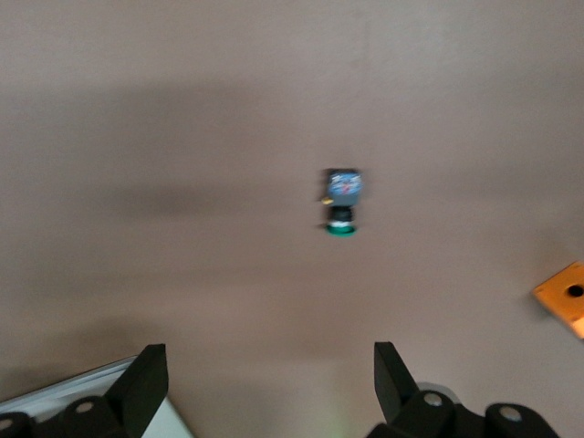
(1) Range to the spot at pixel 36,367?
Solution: 520 millimeters
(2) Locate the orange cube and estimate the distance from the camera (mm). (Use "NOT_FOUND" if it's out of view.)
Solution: 565,297, 474 millimeters
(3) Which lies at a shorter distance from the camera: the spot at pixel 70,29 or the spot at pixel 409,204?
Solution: the spot at pixel 70,29
